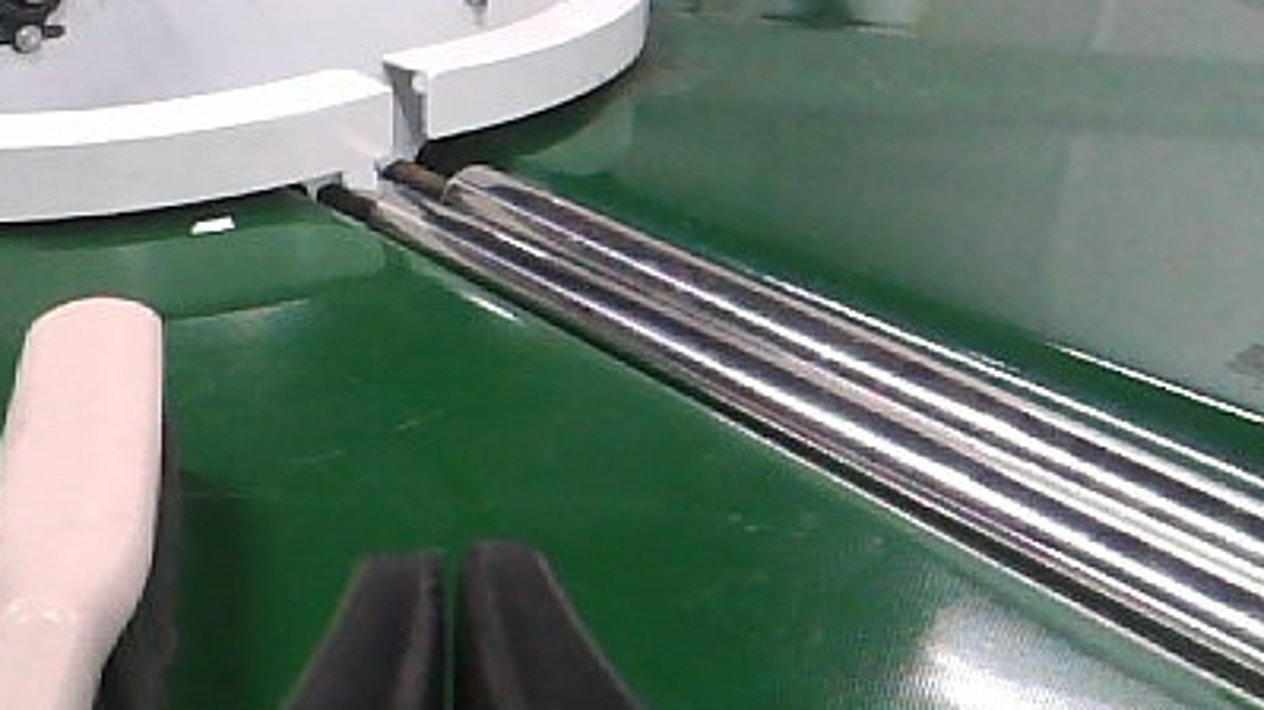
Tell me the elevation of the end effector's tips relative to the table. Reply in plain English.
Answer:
The fingertips are 0.169 metres off the table.
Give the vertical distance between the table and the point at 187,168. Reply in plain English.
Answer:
Measured up from the table, the point at 187,168 is at 0.021 metres.
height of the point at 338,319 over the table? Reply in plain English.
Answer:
Measured up from the table, the point at 338,319 is at 0.000 metres.
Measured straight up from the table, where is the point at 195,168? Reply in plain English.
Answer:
The point at 195,168 is 0.021 metres above the table.
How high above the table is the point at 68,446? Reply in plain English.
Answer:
Measured up from the table, the point at 68,446 is at 0.056 metres.
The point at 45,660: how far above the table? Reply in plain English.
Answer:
Relative to the table, the height of the point at 45,660 is 0.069 metres.
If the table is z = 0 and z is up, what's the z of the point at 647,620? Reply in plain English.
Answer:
Measured up from the table, the point at 647,620 is at 0.000 metres.
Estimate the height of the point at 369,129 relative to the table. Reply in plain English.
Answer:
Relative to the table, the height of the point at 369,129 is 0.023 metres.
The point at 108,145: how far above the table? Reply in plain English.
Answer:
Measured up from the table, the point at 108,145 is at 0.035 metres.
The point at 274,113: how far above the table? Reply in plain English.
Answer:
The point at 274,113 is 0.037 metres above the table.
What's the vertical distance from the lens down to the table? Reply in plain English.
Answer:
The lens's height over the table is 0.246 metres.
